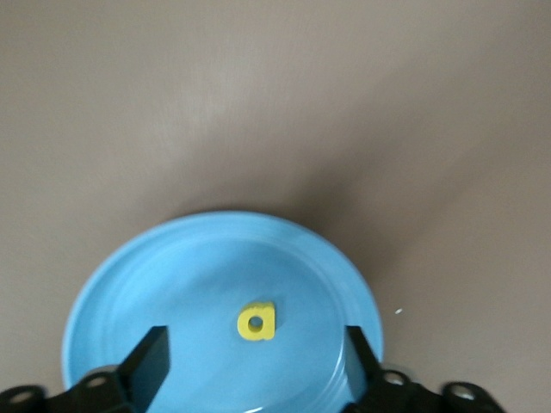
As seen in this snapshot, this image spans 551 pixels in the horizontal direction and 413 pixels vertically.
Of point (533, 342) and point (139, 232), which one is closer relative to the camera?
point (139, 232)

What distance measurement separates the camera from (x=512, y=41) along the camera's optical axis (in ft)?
0.721

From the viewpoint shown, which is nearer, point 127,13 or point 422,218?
point 127,13

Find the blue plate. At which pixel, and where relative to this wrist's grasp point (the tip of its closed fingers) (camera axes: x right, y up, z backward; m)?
(130, 284), offset (-0.083, 0.015, -0.046)

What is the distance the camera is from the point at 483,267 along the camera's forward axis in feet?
0.809

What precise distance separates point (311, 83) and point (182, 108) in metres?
0.082

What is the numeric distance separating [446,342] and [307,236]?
15.0 cm

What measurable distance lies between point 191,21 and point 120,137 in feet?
0.269

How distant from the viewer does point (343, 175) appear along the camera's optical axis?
22.3 centimetres

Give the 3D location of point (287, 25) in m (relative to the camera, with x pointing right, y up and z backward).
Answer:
(0.006, 0.114, -0.203)

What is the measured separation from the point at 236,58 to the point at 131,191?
0.106 metres

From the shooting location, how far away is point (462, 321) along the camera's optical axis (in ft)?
0.829

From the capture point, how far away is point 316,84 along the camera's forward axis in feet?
0.694

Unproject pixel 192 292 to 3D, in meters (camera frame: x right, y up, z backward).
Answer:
(-0.057, -0.054, -0.221)

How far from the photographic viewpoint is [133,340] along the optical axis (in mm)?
220

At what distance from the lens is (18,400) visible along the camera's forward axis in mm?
96

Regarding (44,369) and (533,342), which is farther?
(533,342)

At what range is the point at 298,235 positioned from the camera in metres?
0.202
